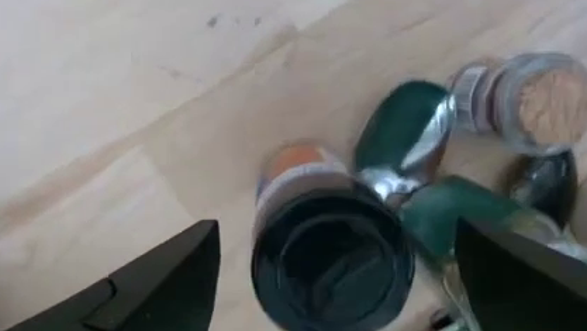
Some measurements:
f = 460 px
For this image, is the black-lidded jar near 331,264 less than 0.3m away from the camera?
Yes
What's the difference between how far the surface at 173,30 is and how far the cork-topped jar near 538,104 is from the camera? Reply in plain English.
0.042m farther.
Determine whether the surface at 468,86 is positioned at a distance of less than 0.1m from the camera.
No
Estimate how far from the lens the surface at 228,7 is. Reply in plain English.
The surface at 228,7 sits about 0.210m away.
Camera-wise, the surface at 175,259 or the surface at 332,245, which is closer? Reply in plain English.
The surface at 175,259 is nearer the lens.
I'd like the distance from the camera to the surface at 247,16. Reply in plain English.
Its depth is about 0.211m.
